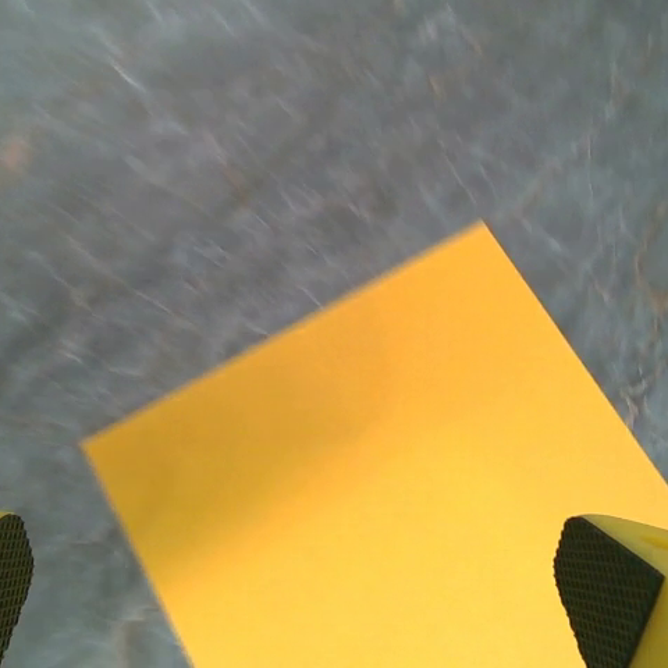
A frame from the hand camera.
Input: How far apart are the jaw tips and the sheet located at (404, 473)?
a: 12.7 cm
b: 7.5 cm
c: 4.5 cm
Output: a
